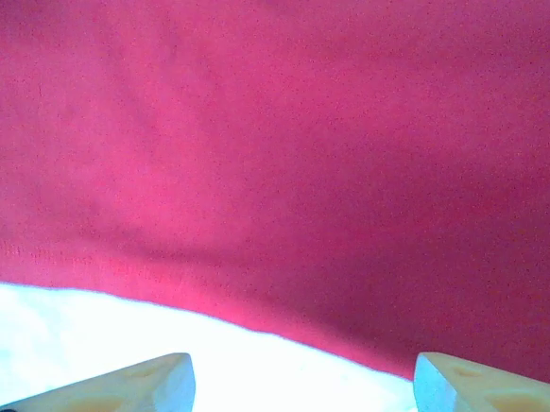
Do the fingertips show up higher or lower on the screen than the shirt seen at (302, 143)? lower
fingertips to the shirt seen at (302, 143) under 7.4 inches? yes
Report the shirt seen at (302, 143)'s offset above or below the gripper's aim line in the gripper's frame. up: 1.4 inches
